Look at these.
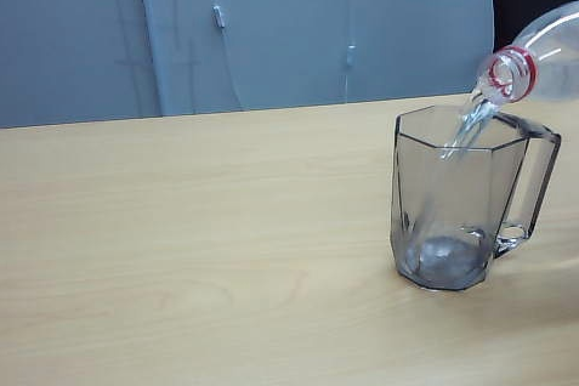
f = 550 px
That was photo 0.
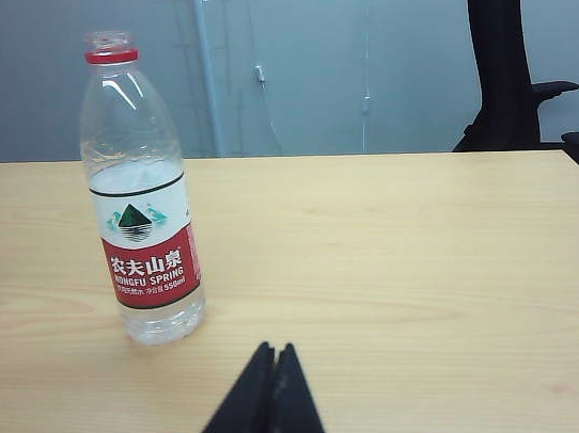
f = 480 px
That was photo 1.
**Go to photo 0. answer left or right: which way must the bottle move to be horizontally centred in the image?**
left

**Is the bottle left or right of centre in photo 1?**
left

